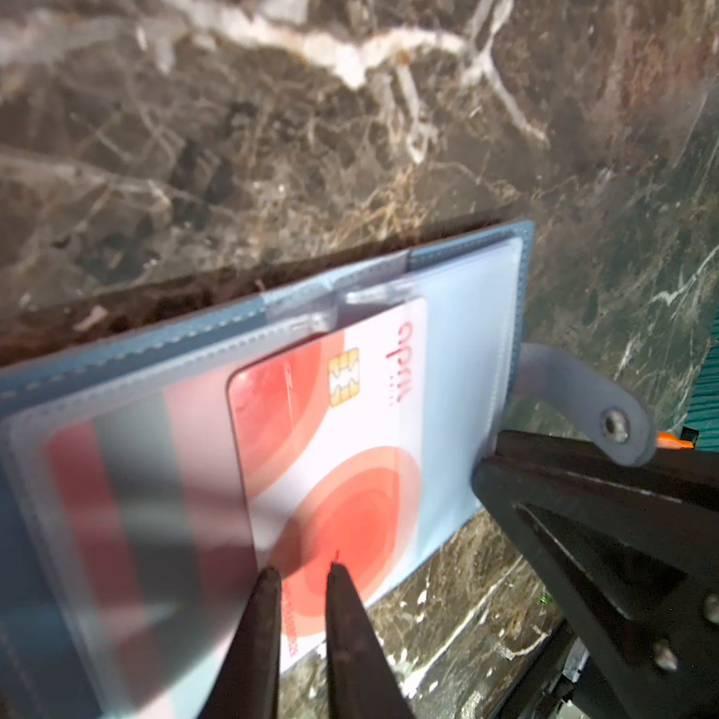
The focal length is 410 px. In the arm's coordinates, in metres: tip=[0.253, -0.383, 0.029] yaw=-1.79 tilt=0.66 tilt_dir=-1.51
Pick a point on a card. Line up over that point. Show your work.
Card: at (325, 405)
Spot straight below the gripper: (282, 575)
Error right in the picture ~ 0.011 m
Error up in the picture ~ 0.039 m
Picture right, in the arm's axes = (cos(yaw), sin(yaw)) = (cos(-1.79), sin(-1.79)) = (-0.217, -0.976)
Picture up, in the arm's axes = (-sin(yaw), cos(yaw)) = (0.976, -0.217)
Move = error right * picture right + error up * picture up = 0.011 * (-0.217, -0.976) + 0.039 * (0.976, -0.217) = (0.036, -0.019) m
New position = tip + move = (0.253, -0.383) + (0.036, -0.019) = (0.289, -0.402) m
Length of the move = sqrt(0.036**2 + (-0.019)**2) = 0.041 m
Lined up already (within 0.02 m)? 0.041 >= 0.02, so no
